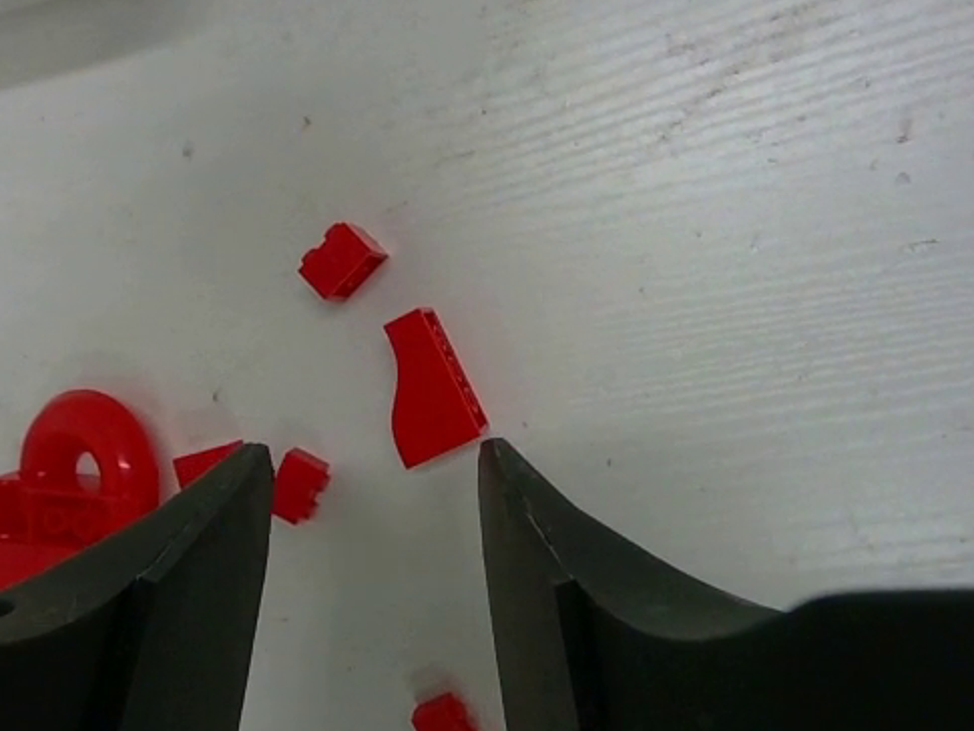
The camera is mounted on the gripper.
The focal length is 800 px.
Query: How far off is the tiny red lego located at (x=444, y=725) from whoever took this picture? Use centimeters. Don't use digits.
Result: nineteen centimetres
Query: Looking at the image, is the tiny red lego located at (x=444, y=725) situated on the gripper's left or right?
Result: right
